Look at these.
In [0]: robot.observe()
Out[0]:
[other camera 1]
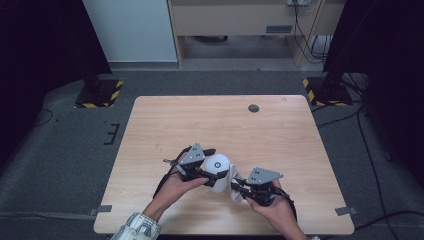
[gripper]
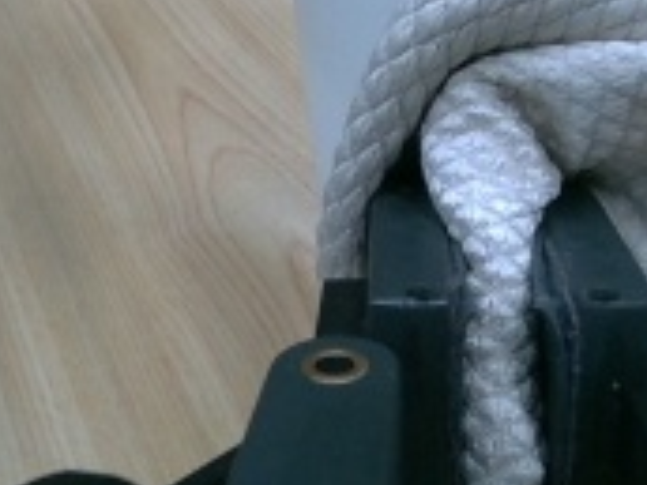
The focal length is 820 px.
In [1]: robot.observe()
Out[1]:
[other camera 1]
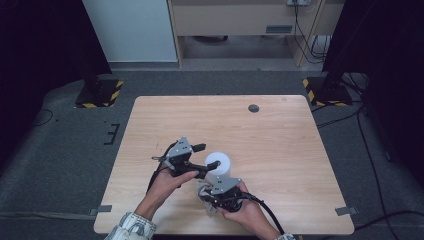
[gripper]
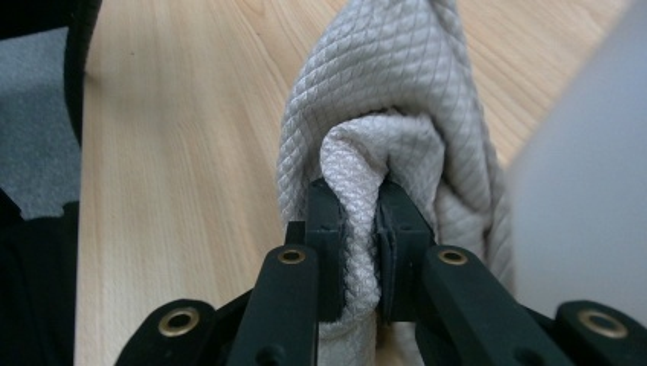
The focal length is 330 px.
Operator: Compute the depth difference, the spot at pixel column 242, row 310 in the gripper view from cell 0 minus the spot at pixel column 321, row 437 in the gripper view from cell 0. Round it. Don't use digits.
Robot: fifteen centimetres
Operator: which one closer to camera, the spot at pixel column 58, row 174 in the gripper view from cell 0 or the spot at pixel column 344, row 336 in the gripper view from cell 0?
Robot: the spot at pixel column 344, row 336 in the gripper view from cell 0
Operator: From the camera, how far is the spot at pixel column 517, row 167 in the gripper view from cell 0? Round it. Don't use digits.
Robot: nine centimetres
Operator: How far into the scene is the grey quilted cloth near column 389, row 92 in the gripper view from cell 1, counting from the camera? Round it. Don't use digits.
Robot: eight centimetres
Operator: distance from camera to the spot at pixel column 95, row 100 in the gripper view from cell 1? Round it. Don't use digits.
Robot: twenty centimetres
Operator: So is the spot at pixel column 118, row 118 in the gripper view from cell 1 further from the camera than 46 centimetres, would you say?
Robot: no
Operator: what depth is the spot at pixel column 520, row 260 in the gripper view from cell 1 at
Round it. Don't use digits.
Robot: fourteen centimetres
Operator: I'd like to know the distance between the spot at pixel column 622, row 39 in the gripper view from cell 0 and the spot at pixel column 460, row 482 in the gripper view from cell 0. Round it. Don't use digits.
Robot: five centimetres
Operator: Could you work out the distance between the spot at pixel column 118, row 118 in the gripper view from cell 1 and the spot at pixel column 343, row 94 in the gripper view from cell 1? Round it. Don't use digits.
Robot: sixteen centimetres
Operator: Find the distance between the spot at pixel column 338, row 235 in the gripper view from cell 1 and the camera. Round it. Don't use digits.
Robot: seven centimetres
